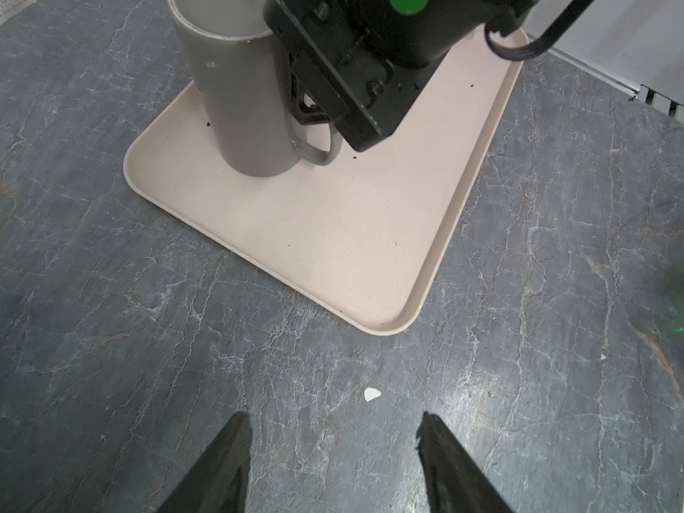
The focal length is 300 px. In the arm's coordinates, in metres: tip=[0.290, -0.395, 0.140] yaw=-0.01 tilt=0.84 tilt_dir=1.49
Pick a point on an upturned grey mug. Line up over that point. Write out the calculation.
Upturned grey mug: at (238, 106)
Spot straight below the gripper: (319, 401)
Gap right in the image ~ -0.060 m
Gap up in the image ~ 0.169 m
Image right, in the arm's axes = (cos(yaw), sin(yaw)) = (cos(-0.01), sin(-0.01)) = (1.000, -0.010)
Image up, in the arm's axes = (-sin(yaw), cos(yaw)) = (0.010, 1.000)
Move = gap right * image right + gap up * image up = -0.060 * (1.000, -0.010) + 0.169 * (0.010, 1.000) = (-0.058, 0.170) m
Goal = tip + move = (0.290, -0.395) + (-0.058, 0.170) = (0.232, -0.225) m
Length of the move = sqrt((-0.058)**2 + 0.170**2) = 0.180 m
Lined up to begin with (within 0.02 m)? 0.180 >= 0.02, so no
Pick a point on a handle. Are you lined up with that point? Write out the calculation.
Handle: at (318, 154)
Spot straight below the gripper: (319, 401)
Gap right in the image ~ -0.006 m
Gap up in the image ~ 0.192 m
Image right, in the arm's axes = (cos(yaw), sin(yaw)) = (cos(-0.01), sin(-0.01)) = (1.000, -0.010)
Image up, in the arm's axes = (-sin(yaw), cos(yaw)) = (0.010, 1.000)
Move = gap right * image right + gap up * image up = -0.006 * (1.000, -0.010) + 0.192 * (0.010, 1.000) = (-0.004, 0.192) m
Goal = tip + move = (0.290, -0.395) + (-0.004, 0.192) = (0.286, -0.203) m
Length of the move = sqrt((-0.004)**2 + 0.192**2) = 0.192 m
Lined up (within 0.02 m)? 0.192 >= 0.02, so no
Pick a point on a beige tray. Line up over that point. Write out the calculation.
Beige tray: at (364, 249)
Spot straight below the gripper: (319, 401)
Gap right in the image ~ 0.035 m
Gap up in the image ~ 0.109 m
Image right, in the arm's axes = (cos(yaw), sin(yaw)) = (cos(-0.01), sin(-0.01)) = (1.000, -0.010)
Image up, in the arm's axes = (-sin(yaw), cos(yaw)) = (0.010, 1.000)
Move = gap right * image right + gap up * image up = 0.035 * (1.000, -0.010) + 0.109 * (0.010, 1.000) = (0.036, 0.109) m
Goal = tip + move = (0.290, -0.395) + (0.036, 0.109) = (0.326, -0.286) m
Length of the move = sqrt(0.036**2 + 0.109**2) = 0.115 m
Lined up to begin with (within 0.02 m)? 0.115 >= 0.02, so no
